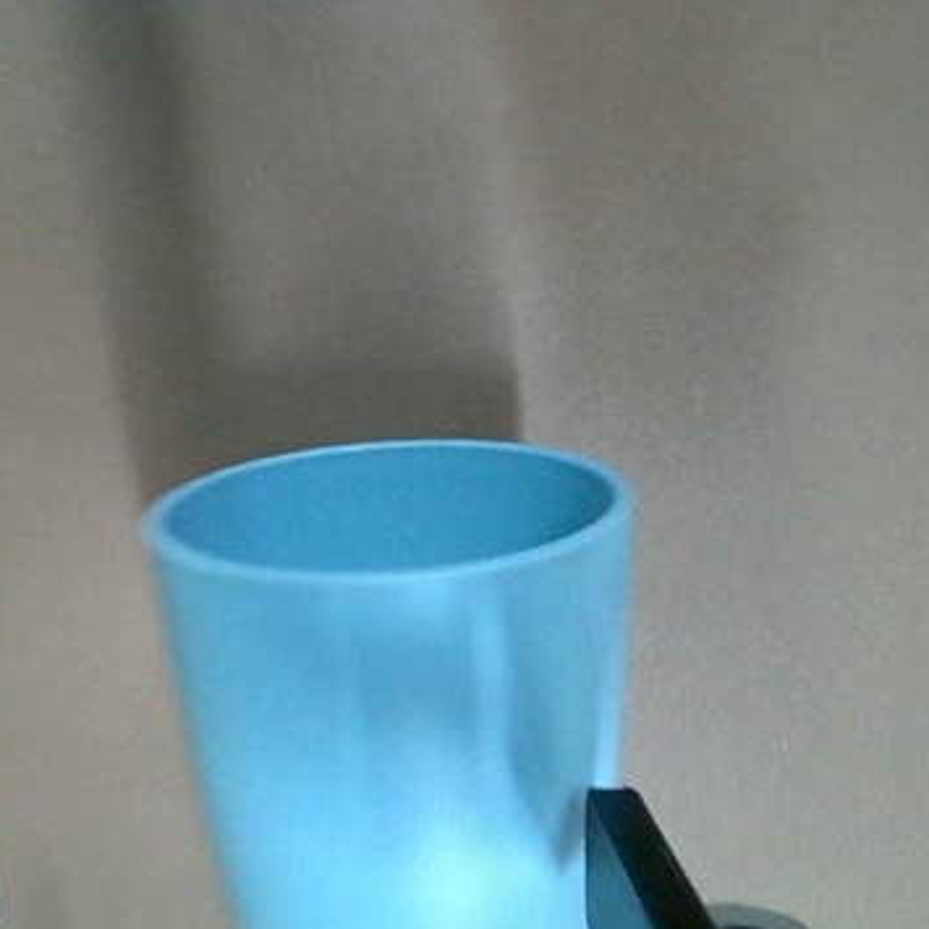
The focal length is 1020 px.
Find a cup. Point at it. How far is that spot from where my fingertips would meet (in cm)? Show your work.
Where the fingertips would meet: pixel (290, 809), depth ≈ 16.4 cm
Cup: pixel (404, 673), depth ≈ 14.2 cm
Forward = object depth − fingertip depth = 14.2 − 16.4 = -2.2 cm
Right of the fingertips ≈ 1.7 cm
Down from the fingertips ≈ -2.7 cm
Total distance = √(forward² + right² + down²) = √((-2.2)² + 1.7² + (-2.7)²) = 3.9 cm
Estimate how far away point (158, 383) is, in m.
0.200
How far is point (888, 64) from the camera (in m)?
0.198
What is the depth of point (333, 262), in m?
0.199
